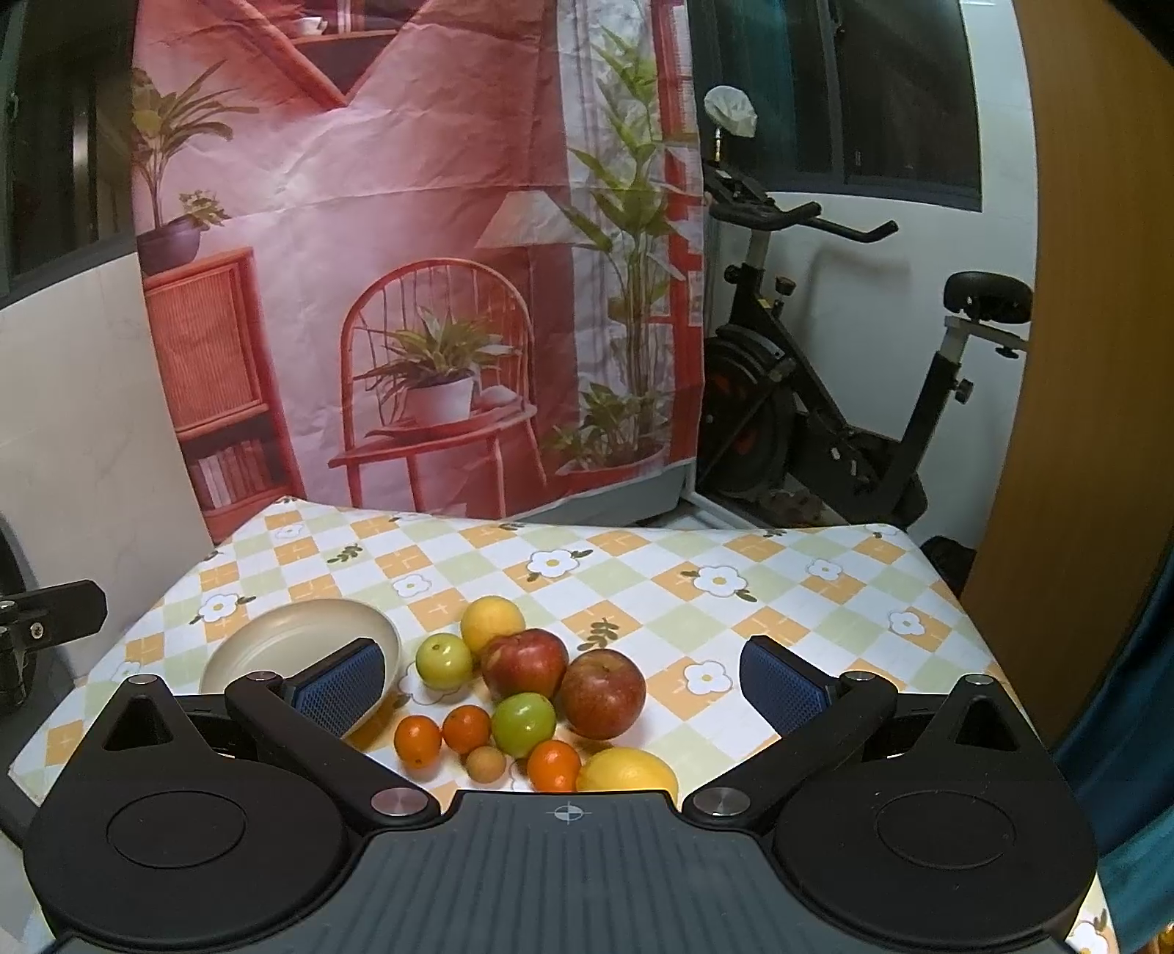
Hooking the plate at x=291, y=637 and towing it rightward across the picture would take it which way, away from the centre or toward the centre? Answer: toward the centre
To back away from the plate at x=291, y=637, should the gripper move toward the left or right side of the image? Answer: right
